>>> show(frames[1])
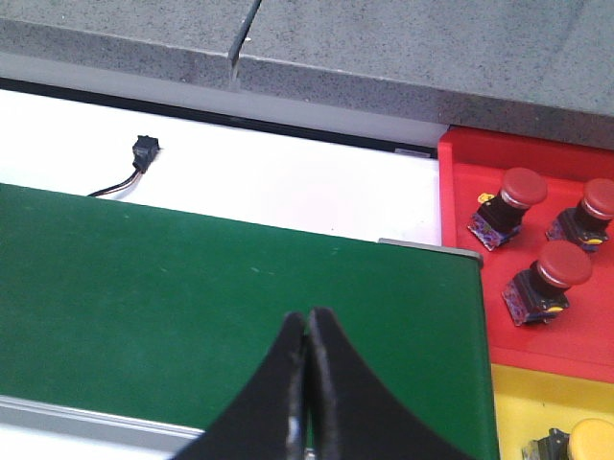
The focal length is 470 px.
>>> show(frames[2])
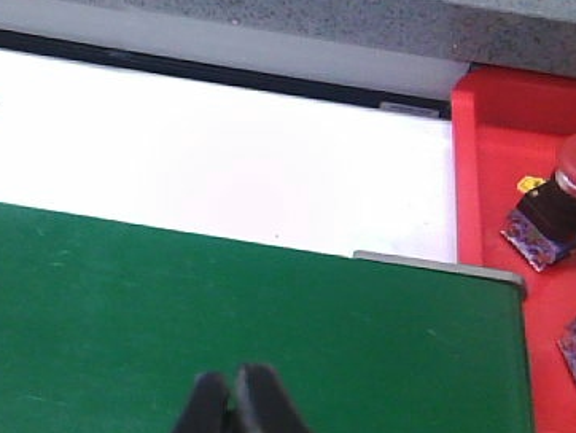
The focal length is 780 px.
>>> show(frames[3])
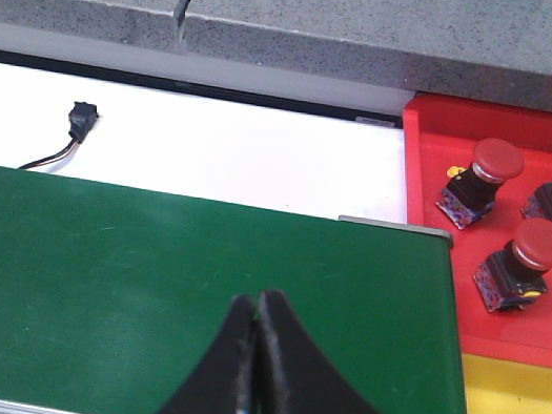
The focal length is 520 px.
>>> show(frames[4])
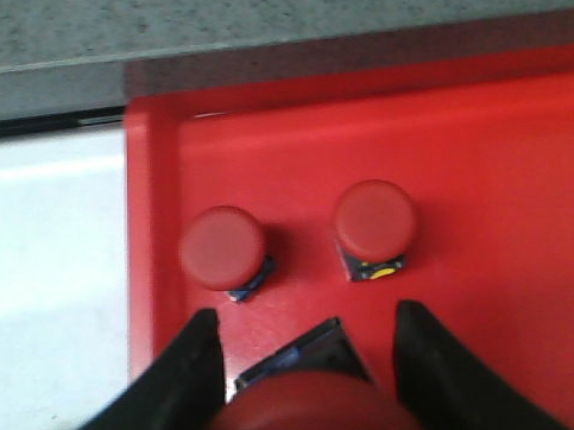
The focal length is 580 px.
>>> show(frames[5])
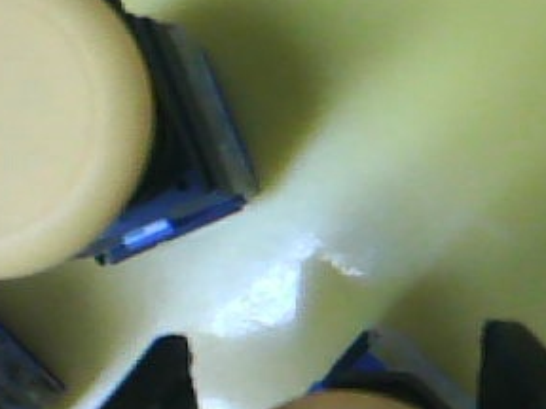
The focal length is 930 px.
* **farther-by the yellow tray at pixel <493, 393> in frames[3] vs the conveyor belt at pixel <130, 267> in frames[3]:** 5.0 cm
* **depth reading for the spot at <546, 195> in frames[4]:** 33.4 cm
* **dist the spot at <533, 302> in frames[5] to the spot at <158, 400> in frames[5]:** 9.8 cm
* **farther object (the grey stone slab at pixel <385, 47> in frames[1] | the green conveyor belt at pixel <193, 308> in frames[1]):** The grey stone slab
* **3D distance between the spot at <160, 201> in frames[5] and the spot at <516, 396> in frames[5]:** 7.1 cm
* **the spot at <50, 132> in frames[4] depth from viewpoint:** 36.3 cm
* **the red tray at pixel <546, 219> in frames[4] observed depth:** 33.0 cm
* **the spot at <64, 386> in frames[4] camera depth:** 32.0 cm
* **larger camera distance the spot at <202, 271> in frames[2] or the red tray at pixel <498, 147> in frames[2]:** The red tray at pixel <498, 147> in frames[2]
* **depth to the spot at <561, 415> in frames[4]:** 30.6 cm
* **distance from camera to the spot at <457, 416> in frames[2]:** 31.8 cm
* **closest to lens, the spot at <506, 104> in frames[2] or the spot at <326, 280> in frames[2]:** The spot at <326, 280> in frames[2]
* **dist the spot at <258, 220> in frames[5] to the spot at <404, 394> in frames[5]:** 4.7 cm
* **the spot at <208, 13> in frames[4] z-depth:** 27.1 cm
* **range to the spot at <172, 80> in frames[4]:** 29.5 cm
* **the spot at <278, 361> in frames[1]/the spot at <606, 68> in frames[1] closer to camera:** The spot at <278, 361> in frames[1]
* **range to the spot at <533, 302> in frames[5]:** 17.3 cm
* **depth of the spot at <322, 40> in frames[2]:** 49.6 cm
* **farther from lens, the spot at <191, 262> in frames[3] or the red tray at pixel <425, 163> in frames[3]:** The red tray at pixel <425, 163> in frames[3]
